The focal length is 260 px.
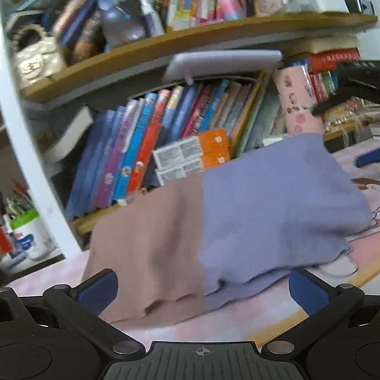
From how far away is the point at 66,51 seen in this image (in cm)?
44.2

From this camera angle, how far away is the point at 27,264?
48.9 centimetres

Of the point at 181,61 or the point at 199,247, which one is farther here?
the point at 181,61

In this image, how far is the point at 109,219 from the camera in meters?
0.379

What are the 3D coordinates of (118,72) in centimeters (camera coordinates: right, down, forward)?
(-15.5, -25.3, 51.3)

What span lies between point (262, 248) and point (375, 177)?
0.850 ft

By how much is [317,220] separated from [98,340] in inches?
8.24

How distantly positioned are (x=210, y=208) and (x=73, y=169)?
0.334 metres

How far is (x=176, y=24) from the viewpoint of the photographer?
480 millimetres

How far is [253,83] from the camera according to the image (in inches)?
21.03

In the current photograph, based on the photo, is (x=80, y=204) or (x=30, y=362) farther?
(x=80, y=204)

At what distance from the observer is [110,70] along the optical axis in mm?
484

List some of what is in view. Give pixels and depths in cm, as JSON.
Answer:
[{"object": "bookshelf", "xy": [168, 132], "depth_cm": 52.8}, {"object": "pink pouch", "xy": [299, 100], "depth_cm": 48.3}]

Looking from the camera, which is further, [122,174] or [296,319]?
[122,174]

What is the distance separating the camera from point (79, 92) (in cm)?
51.1

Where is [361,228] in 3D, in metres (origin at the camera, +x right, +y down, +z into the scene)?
(0.164, 0.035, 0.213)

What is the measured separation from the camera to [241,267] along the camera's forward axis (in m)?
0.221

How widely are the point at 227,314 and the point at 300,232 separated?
0.309 ft
